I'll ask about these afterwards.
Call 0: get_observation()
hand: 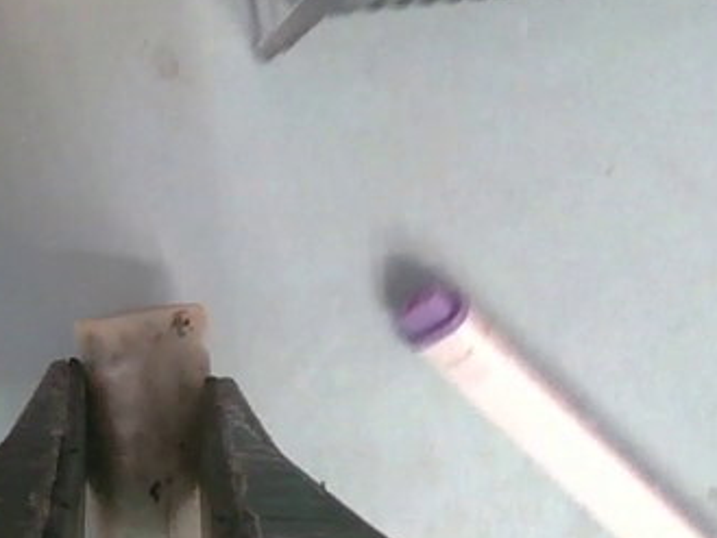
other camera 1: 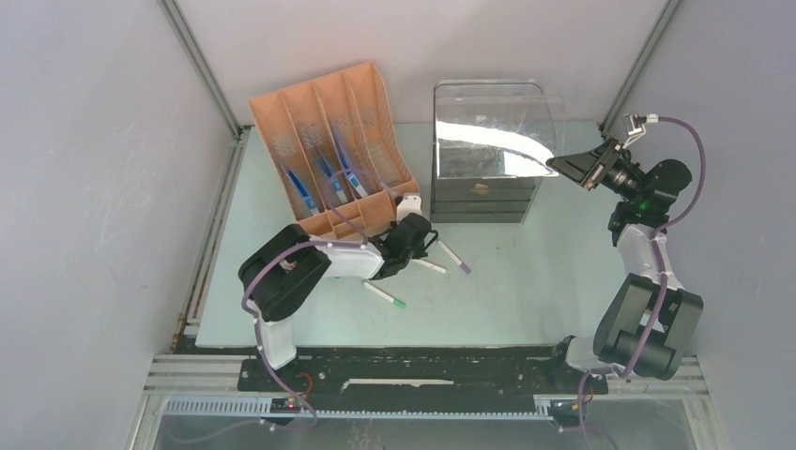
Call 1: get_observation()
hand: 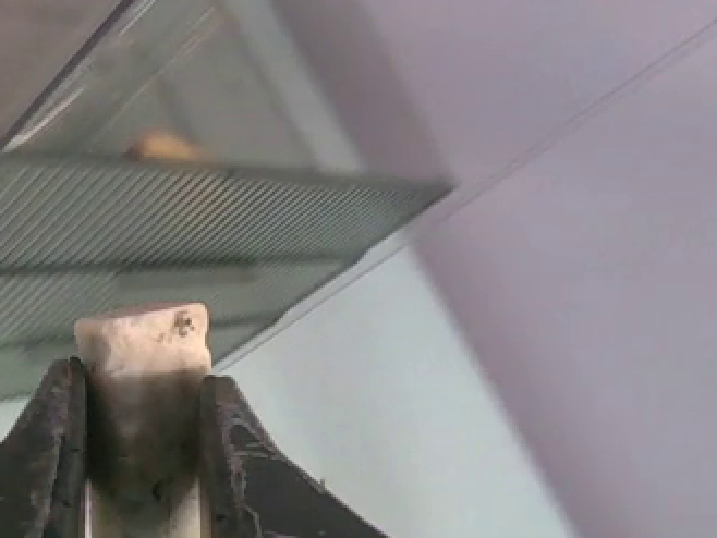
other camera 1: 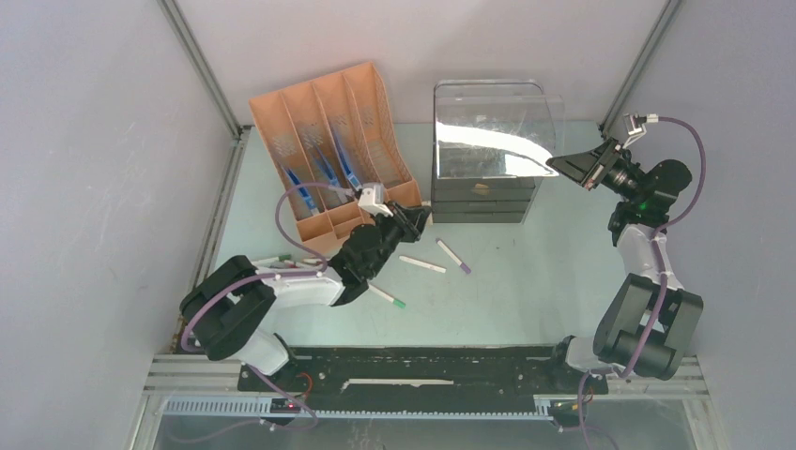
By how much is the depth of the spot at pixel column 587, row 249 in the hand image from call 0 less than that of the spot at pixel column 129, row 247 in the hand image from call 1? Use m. 0.093 m
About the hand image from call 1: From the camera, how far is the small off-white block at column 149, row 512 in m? 0.133 m
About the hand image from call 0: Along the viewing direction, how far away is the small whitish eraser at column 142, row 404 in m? 0.135 m
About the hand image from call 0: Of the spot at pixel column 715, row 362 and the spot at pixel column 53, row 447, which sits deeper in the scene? the spot at pixel column 715, row 362
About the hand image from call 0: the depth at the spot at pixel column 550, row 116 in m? 0.184 m
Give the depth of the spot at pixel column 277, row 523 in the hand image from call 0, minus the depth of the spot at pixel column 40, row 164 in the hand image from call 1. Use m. -0.125 m
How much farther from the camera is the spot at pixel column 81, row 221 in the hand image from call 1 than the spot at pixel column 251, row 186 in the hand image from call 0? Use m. 0.087 m
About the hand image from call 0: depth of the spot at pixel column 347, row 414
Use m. 0.167 m
